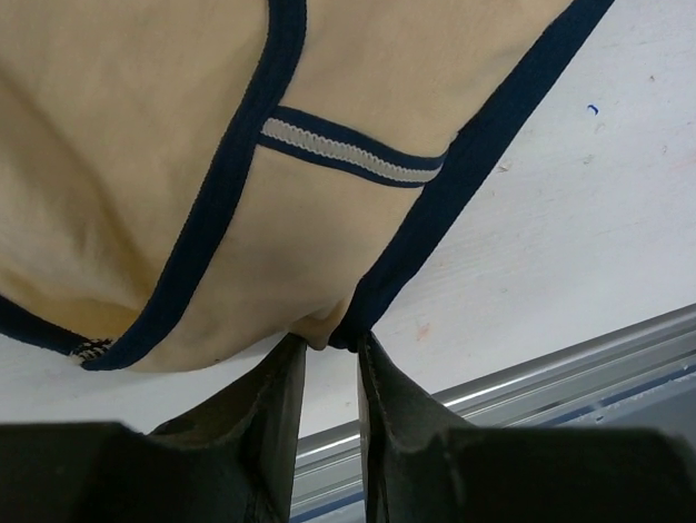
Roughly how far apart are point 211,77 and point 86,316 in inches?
2.79

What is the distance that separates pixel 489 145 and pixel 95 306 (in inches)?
4.58

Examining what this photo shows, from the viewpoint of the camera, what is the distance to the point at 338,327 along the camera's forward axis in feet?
0.476

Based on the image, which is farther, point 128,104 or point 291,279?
point 291,279

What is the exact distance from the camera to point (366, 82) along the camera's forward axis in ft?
0.328

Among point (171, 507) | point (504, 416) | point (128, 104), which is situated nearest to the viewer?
point (171, 507)

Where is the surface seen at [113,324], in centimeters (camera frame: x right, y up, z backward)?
(-6.4, -1.7, -11.9)

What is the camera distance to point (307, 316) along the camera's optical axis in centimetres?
13.7

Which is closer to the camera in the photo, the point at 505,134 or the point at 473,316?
the point at 505,134

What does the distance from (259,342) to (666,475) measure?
0.127 m

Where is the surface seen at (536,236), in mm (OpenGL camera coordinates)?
(68, 9, -155)

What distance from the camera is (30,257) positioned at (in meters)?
0.102

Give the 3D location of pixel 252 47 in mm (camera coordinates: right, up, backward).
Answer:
(-20, 45, -91)

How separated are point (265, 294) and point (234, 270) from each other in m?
0.011

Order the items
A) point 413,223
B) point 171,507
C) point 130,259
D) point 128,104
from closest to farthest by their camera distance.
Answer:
point 171,507, point 128,104, point 130,259, point 413,223

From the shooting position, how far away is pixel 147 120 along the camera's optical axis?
0.093 metres

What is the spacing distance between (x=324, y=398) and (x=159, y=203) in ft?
0.351

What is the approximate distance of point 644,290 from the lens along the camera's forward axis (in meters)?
0.202

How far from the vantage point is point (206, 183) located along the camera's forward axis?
10.2 centimetres

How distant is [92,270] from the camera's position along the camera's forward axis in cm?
10.8

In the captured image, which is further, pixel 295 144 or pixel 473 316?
pixel 473 316

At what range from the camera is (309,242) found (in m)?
0.119

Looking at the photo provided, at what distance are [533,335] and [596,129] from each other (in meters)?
0.098
